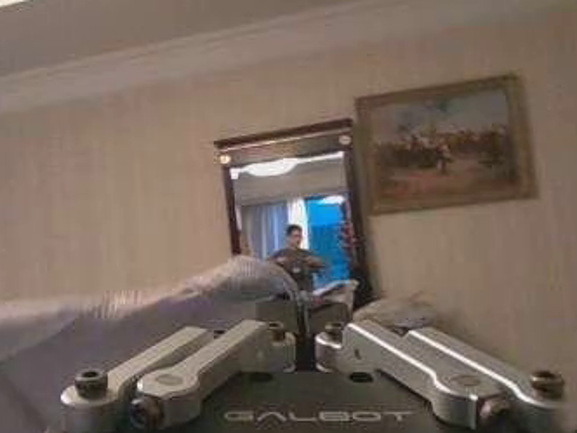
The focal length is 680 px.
the framed painting span across - 0.62 m
